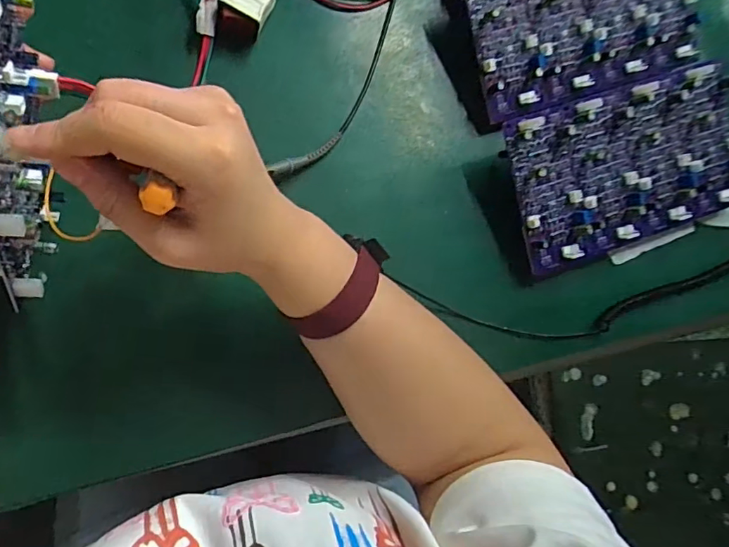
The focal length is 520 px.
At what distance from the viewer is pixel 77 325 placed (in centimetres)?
33.1

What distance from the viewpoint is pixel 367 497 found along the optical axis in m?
0.339

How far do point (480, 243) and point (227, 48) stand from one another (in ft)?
0.770

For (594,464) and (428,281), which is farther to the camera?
(594,464)

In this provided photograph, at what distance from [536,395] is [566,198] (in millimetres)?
378

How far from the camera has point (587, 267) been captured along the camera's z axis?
41.9 cm

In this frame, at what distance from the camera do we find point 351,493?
0.346m

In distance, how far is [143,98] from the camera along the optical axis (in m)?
0.204

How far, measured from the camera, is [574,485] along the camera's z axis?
0.973 ft

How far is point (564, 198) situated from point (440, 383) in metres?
0.179

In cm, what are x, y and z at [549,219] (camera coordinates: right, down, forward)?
(13.2, -3.9, 40.0)

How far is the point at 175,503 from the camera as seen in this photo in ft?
0.990

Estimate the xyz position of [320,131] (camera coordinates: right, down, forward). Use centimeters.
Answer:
(-3.3, -10.3, 38.2)

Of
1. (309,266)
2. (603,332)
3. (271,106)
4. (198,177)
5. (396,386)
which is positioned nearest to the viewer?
(198,177)

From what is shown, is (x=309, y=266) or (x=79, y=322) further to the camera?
(x=79, y=322)

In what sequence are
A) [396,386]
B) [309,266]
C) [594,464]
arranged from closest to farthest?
1. [309,266]
2. [396,386]
3. [594,464]

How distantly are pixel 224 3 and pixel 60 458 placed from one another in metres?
0.323

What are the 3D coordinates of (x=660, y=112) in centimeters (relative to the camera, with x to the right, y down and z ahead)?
(21.8, -11.9, 42.3)

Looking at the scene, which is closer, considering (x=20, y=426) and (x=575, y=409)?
(x=20, y=426)

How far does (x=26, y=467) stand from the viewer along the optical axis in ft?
1.021

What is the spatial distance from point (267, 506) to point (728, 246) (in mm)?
421

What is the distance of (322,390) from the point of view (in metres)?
0.350

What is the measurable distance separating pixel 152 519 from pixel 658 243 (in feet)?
1.376
